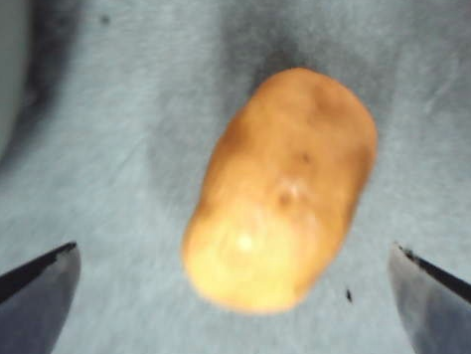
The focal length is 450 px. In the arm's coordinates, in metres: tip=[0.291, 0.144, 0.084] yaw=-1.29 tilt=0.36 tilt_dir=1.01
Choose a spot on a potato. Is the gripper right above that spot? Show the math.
Potato: pixel (281, 193)
Where the gripper would land: (255, 240)
Gap right in the image ≈ 0.008 m
Gap up in the image ≈ 0.016 m
Image right, in the arm's axes = (cos(yaw), sin(yaw)) = (cos(-1.29), sin(-1.29)) = (0.277, -0.961)
Image up, in the arm's axes = (-sin(yaw), cos(yaw)) = (0.961, 0.277)
Move = gap right × image right + gap up × image up = 0.008 × (0.277, -0.961) + 0.016 × (0.961, 0.277) = (0.018, -0.003) m
Goal = tip + move = (0.291, 0.144) + (0.018, -0.003) = (0.309, 0.141) m
Distance to move = √(0.018² + (-0.003)²) = 0.018 m
Lined up (within 0.02 m)? 0.018 < 0.02, so yes
